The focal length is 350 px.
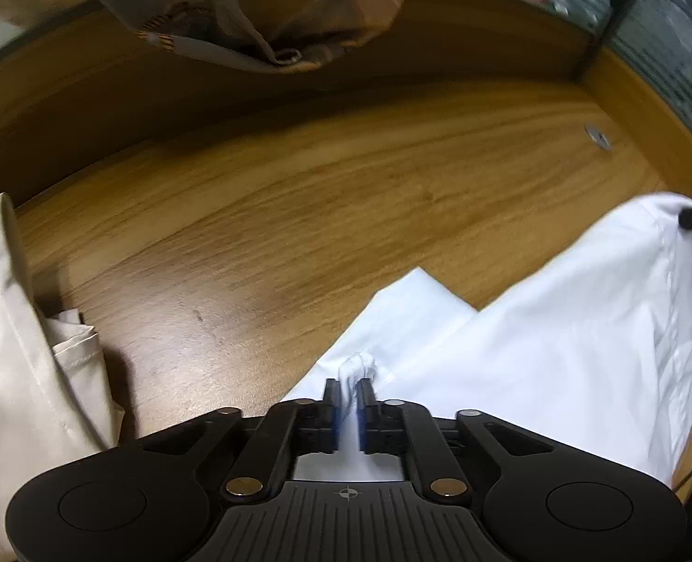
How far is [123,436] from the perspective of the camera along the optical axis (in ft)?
0.505

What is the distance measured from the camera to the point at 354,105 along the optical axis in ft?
1.034

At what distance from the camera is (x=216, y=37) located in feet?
0.580

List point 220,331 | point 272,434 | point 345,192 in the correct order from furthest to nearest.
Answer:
point 345,192 → point 220,331 → point 272,434

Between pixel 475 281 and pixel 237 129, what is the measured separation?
0.234 meters

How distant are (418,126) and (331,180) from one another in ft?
0.413

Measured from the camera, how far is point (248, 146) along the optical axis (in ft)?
0.880

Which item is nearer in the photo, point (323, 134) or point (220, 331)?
point (220, 331)

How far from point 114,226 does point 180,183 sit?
0.061m

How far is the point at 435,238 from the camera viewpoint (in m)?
0.256

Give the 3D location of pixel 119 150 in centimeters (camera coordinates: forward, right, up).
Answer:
(23.5, -19.4, 11.3)

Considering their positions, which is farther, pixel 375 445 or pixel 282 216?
pixel 282 216

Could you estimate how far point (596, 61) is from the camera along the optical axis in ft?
1.410

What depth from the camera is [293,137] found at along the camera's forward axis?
28.1 cm

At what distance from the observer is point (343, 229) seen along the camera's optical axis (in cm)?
24.6

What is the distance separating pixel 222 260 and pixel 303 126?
151mm

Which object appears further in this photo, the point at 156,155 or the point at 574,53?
the point at 574,53

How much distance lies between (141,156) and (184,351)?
17.6 centimetres

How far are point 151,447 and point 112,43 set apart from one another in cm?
23.8

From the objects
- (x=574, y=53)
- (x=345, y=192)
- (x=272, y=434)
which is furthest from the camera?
(x=574, y=53)

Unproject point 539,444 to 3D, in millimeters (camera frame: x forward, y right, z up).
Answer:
(69, 48, -40)

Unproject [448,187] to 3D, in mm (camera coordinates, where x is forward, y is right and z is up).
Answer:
(286, 89, 82)

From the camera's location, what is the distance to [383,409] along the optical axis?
10.1cm
